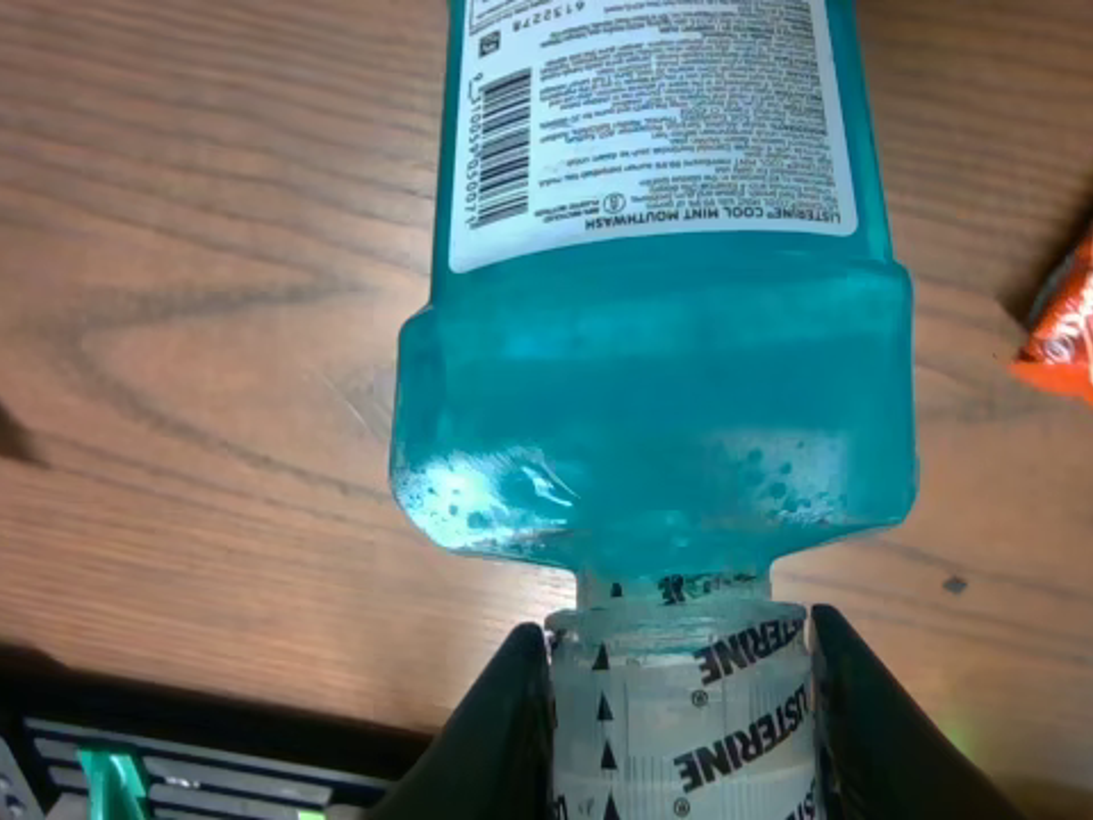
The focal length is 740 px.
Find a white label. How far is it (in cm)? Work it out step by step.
Location: (652, 105)
Endpoints: (459, 136), (838, 101)
Size in the image = sqrt((838 - 459)^2 + (136 - 101)^2) = 381 px
True size ≈ 5.7 cm
Distance from the camera = focal length * true size / size in the image = 740 * 5.7 / 381 = 11.1 cm
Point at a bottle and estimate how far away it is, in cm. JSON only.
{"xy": [652, 433], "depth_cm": 8.9}
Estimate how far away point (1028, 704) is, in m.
0.266
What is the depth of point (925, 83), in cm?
16.5
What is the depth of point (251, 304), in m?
0.211
